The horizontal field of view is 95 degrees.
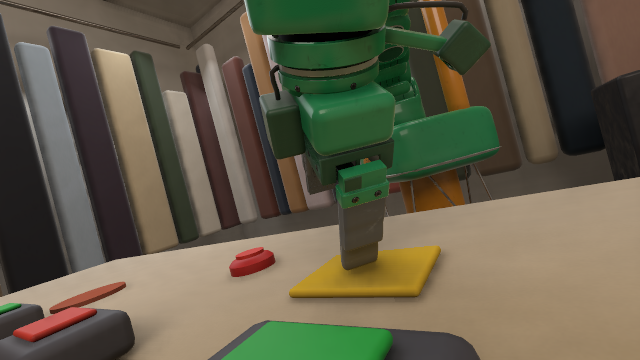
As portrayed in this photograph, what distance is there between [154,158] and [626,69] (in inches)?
97.17

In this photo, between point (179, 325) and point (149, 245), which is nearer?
point (179, 325)

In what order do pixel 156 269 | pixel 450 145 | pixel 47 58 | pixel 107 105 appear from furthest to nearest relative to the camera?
pixel 107 105
pixel 47 58
pixel 450 145
pixel 156 269

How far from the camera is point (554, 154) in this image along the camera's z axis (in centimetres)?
127.1

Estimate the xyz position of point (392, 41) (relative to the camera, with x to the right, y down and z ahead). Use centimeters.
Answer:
(4.4, -8.3, 17.7)

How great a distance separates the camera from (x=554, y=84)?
1.265 metres

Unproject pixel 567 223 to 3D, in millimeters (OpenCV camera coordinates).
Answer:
(191, 34, 227)

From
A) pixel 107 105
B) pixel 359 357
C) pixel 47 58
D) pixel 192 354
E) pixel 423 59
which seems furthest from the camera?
pixel 107 105

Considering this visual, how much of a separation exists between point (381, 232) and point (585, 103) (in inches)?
59.30

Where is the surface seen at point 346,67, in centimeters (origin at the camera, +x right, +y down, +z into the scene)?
(1.4, -6.1, 15.9)

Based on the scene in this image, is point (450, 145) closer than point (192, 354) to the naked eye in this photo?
No

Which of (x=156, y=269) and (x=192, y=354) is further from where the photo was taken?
(x=156, y=269)

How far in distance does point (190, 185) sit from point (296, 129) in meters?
2.209

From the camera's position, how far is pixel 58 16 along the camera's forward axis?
1.855 m

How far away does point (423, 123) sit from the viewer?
69.9 cm

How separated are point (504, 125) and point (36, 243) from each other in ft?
7.486

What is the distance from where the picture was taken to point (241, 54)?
9.106ft

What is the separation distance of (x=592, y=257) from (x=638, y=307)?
0.184 ft

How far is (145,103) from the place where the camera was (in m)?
2.053

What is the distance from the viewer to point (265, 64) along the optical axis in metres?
2.045

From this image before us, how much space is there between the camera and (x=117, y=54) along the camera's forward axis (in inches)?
76.70

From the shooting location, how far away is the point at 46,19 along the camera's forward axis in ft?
6.880

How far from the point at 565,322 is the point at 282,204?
209.8 centimetres
